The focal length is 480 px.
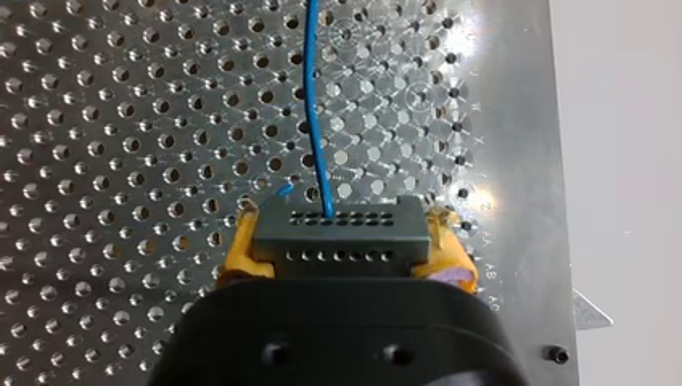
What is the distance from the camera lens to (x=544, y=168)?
298mm

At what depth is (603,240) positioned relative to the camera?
1.039ft

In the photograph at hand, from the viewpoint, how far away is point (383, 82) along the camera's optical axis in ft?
0.94

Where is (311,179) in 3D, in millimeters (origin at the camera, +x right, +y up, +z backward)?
(-19, 16, -290)

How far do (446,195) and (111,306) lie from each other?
21.2 centimetres

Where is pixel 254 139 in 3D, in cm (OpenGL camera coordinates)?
(-5.2, 4.0, -28.6)

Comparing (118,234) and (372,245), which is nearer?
(372,245)

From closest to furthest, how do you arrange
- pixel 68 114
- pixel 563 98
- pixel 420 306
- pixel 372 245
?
pixel 420 306
pixel 372 245
pixel 68 114
pixel 563 98

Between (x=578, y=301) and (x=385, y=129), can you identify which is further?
(x=578, y=301)

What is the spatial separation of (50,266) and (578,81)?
0.34 m

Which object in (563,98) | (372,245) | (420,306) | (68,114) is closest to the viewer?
(420,306)

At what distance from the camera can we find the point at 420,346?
0.08 metres

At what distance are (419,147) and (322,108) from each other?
0.06 metres

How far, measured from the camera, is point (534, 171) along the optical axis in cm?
29.8

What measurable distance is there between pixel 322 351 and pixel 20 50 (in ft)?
0.95

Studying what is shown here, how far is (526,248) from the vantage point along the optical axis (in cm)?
30.1

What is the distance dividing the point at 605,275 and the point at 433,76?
174 millimetres

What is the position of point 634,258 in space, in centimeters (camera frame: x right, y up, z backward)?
(19.1, -3.4, -32.0)

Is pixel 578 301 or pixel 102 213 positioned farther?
pixel 578 301

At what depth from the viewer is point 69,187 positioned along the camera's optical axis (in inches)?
11.24

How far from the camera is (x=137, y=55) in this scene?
28.1 cm

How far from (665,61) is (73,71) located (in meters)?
0.36

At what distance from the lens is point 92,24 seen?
276 millimetres
